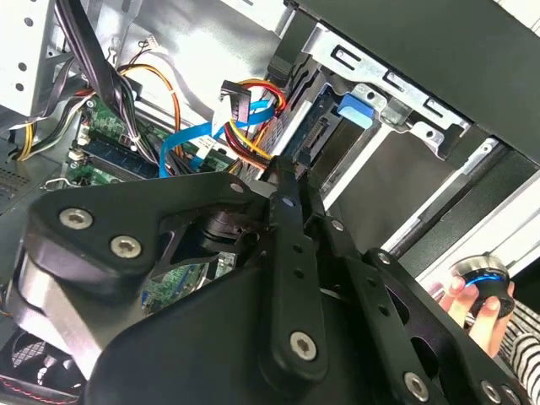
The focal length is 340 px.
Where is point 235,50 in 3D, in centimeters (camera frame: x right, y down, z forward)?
(-2.8, -13.2, 29.1)

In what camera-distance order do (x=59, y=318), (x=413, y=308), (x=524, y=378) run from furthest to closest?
(x=524, y=378), (x=413, y=308), (x=59, y=318)

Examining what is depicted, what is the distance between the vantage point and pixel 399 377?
0.066 m

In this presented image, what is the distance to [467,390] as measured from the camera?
0.251 ft

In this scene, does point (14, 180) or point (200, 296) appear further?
point (14, 180)

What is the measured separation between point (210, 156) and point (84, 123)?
0.120 metres

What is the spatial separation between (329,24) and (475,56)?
0.058 m

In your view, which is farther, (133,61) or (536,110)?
(133,61)

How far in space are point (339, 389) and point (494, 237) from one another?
413 mm

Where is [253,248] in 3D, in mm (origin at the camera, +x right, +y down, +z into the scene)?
(-5, 15, 110)

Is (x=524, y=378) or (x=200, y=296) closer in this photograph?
(x=200, y=296)

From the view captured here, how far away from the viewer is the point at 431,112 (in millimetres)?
145

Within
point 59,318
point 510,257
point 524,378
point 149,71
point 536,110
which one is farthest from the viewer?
point 524,378

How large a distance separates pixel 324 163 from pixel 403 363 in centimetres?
12.3

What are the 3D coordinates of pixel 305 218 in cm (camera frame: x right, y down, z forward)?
(1.5, 0.7, 13.1)

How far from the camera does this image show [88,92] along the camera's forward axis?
27.6 cm

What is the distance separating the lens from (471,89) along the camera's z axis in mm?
134

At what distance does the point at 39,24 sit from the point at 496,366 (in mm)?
202

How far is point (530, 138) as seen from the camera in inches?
5.68

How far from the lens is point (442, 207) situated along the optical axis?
6.69 inches

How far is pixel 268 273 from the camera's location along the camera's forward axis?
3.18 inches

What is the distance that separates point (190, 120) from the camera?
12.83 inches

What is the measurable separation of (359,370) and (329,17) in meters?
0.117
